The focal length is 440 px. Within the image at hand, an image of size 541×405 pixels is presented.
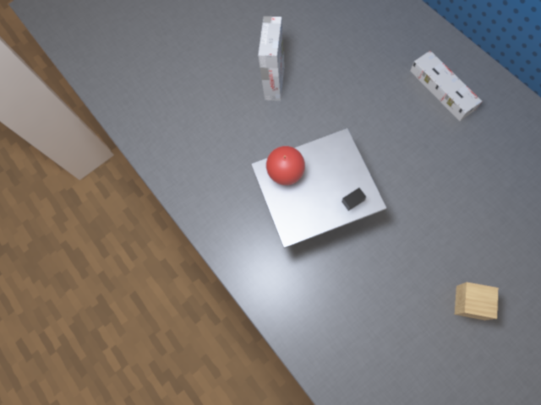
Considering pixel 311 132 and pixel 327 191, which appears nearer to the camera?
pixel 327 191

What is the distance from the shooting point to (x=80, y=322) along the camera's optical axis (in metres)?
1.750

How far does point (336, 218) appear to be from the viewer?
0.854 meters

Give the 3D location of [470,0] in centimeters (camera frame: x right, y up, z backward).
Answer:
(51.0, 51.7, -112.3)

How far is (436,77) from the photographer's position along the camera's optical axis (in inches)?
39.72

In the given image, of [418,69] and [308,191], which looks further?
[418,69]

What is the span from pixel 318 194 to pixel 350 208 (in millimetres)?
70

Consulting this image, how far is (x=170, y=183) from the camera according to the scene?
101.4cm

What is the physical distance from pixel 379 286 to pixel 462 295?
0.159 metres

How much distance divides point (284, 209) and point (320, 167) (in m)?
0.115

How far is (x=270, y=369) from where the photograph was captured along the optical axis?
1.651 metres

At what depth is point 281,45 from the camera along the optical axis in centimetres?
98.1

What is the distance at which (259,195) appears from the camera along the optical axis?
99.1 cm

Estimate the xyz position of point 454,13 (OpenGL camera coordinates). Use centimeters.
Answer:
(49.8, 51.5, -119.3)

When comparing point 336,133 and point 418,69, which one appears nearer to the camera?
point 336,133

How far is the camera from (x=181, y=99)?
1.082m

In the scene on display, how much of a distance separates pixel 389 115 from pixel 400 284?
0.395 meters
